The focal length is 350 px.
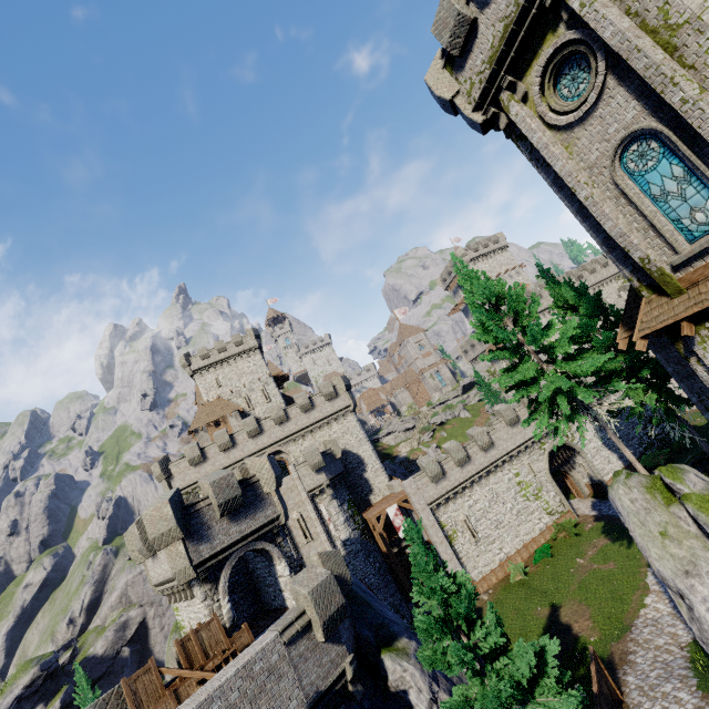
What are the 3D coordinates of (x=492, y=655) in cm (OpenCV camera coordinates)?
(485, 1057, 1245)

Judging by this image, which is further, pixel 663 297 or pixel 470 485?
pixel 470 485

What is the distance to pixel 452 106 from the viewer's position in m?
16.0

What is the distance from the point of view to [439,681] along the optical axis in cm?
1511

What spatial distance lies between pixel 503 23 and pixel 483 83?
1840 millimetres

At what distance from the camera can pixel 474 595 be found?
1226 cm

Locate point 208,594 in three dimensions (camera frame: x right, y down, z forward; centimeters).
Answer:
(-662, 1090, 1611)

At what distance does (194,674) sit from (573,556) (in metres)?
28.4

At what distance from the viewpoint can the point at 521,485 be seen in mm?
34250

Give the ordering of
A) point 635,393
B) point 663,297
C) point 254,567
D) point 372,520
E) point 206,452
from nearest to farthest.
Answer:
point 663,297 < point 635,393 < point 254,567 < point 372,520 < point 206,452

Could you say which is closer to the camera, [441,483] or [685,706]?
[685,706]

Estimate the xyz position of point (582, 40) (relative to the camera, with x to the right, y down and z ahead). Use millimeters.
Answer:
(7355, -10147, 11453)

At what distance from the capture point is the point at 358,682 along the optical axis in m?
13.8

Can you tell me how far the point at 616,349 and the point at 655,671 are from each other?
576 inches

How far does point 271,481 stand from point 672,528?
1767cm

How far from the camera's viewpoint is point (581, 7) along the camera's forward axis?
34.8 ft

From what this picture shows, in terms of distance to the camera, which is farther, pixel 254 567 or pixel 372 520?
pixel 372 520

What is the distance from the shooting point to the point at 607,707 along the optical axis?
1363 cm

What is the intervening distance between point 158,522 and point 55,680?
198 ft

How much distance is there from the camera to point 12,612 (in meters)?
73.0

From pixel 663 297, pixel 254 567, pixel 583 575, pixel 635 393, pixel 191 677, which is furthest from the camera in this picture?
pixel 583 575

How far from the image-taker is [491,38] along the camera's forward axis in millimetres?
13281

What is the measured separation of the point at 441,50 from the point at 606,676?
27.9m
